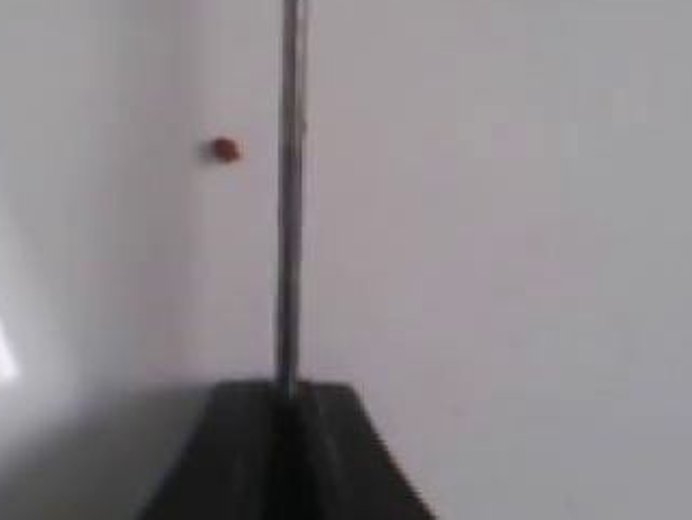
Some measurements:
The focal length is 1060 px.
Find the distance between the spot at (126, 445) and the camera. Report lengths in centimetres. Answer in JSON.
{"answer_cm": 12.4}
Find the distance between the spot at (44, 389) and the camera. Report lengths in centimetres. Answer in JSON.
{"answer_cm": 11.9}
Find the distance between the spot at (643, 5) and the camera. Report lengths in centimetres. Answer in JSON.
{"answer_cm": 11.7}
Find the distance between the spot at (156, 363) and the camera. Report lengths in centimetres. Answer in JSON.
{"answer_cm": 12.2}
Find the distance between the spot at (300, 76) and the camera. Report lengths in centimetres. Answer in JSON.
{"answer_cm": 11.2}
Find the distance between the spot at (354, 98) and the camera. Report lengths in centimetres. Answer in JSON.
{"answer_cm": 11.6}
Say how far the spot at (44, 389) is from the spot at (156, 363). Report lengths in centimetres. Answer in JSON.
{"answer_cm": 1.3}
